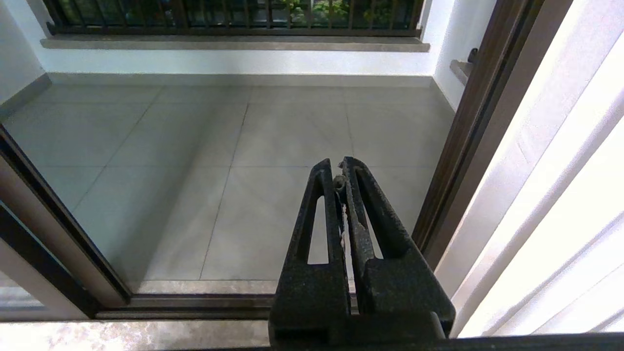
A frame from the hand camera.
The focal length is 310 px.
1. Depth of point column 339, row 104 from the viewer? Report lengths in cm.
167.3 centimetres
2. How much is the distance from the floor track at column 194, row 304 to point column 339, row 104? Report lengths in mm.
1163 millimetres
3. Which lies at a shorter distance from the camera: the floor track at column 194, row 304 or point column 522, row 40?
point column 522, row 40
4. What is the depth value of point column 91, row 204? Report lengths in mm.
1269 millimetres
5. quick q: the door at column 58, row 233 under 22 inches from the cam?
no
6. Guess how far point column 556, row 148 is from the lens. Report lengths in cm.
45.1 centimetres
